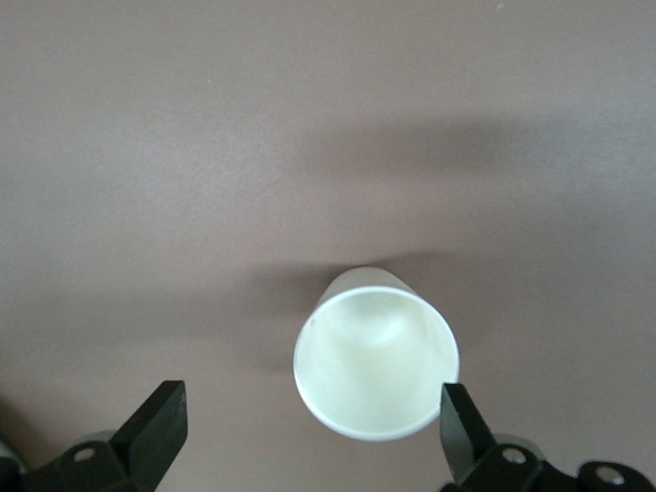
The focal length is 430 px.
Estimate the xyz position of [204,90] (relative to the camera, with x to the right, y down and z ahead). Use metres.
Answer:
(-0.074, -0.093, 0.261)

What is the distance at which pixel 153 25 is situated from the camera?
25.5cm

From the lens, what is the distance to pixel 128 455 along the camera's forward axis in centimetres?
11.6

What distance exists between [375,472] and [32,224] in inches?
11.14

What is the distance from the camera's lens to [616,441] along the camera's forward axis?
0.295 m

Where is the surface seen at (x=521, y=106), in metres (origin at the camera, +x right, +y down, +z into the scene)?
(0.117, -0.084, 0.256)

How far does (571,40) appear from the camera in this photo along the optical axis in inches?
9.77

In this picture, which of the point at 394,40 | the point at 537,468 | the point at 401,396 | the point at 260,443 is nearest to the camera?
the point at 537,468

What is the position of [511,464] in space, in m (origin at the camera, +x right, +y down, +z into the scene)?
(0.043, 0.051, 0.100)

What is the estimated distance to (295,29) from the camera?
0.829 feet

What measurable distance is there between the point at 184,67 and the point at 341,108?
97mm

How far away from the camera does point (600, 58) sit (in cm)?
25.0

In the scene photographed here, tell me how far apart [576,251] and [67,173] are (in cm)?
32.5

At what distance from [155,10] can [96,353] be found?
0.221 metres

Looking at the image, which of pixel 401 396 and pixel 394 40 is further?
pixel 394 40

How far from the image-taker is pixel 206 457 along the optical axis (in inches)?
12.07

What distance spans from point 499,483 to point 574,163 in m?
0.228

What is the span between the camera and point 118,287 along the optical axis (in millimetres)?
285

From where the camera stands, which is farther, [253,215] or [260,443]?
[260,443]

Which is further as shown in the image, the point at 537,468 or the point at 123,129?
the point at 123,129

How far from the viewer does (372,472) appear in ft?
1.000

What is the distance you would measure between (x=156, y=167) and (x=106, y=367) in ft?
0.460

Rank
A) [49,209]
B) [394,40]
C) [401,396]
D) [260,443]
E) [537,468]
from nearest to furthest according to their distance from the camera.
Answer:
[537,468]
[401,396]
[394,40]
[49,209]
[260,443]
